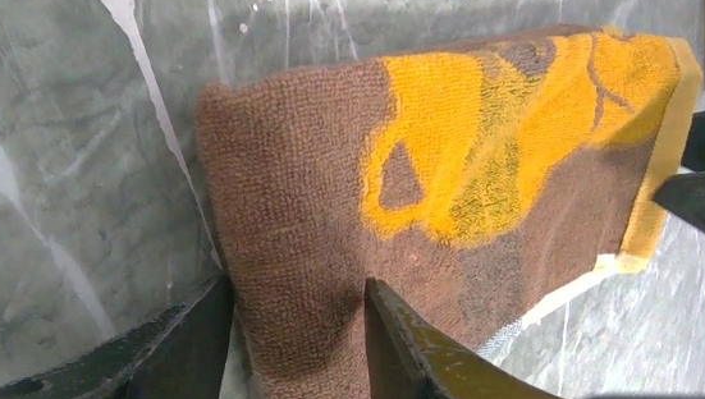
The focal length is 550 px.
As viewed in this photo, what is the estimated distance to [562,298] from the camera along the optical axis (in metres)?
0.268

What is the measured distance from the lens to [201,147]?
0.440 ft

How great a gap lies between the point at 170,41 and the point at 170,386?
0.083 metres

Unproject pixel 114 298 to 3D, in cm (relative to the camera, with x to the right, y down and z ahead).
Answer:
(-5.7, 2.4, 12.9)

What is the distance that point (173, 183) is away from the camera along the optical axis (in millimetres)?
138

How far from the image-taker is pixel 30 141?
0.370 ft

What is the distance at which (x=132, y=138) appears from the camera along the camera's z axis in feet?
0.423

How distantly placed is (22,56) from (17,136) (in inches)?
0.65

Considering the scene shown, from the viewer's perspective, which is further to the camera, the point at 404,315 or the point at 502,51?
the point at 502,51

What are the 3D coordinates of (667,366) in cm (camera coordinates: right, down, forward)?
(26.3, 14.0, 47.2)

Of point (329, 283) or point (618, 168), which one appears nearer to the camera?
point (329, 283)

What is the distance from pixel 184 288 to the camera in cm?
14.2

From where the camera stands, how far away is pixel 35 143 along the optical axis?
114 millimetres

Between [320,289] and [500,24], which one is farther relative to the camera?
[500,24]

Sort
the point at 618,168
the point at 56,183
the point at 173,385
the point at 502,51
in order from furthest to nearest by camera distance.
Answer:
the point at 618,168 → the point at 502,51 → the point at 56,183 → the point at 173,385

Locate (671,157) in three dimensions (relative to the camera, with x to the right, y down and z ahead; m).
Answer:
(0.159, -0.020, 0.287)

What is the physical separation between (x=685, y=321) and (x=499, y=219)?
382mm

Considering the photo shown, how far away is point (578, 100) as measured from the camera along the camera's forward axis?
9.37 inches

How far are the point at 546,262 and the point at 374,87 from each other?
0.465 ft

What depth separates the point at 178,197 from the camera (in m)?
0.139

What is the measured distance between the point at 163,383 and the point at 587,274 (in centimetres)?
24.4

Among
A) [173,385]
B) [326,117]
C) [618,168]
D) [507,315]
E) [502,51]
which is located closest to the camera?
[173,385]
